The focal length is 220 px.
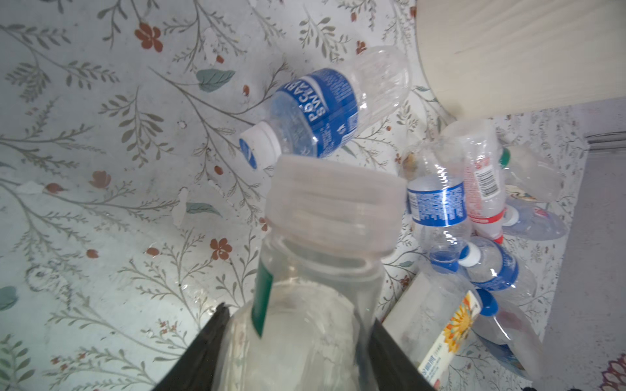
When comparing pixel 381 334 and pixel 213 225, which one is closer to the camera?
pixel 381 334

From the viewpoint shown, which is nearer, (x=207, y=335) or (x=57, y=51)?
(x=207, y=335)

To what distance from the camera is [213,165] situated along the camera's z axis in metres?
0.187

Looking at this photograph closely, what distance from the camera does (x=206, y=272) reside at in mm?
188

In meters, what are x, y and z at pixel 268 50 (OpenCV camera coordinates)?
(-0.024, -0.125, 0.203)

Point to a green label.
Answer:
(263, 295)

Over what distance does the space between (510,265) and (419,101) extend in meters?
0.234

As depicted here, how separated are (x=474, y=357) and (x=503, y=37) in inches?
18.01

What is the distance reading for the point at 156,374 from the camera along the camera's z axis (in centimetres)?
17.5

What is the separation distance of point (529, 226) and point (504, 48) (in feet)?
0.902

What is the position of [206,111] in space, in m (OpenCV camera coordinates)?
(-0.073, -0.064, 0.183)

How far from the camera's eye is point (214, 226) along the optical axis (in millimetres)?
189

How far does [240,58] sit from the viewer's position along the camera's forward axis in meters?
0.193

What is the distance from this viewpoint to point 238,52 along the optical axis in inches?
7.54

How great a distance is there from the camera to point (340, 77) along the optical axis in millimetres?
166

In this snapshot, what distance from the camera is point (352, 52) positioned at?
0.798ft

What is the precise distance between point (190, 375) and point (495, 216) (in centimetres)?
39.5

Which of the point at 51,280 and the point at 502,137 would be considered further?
the point at 502,137
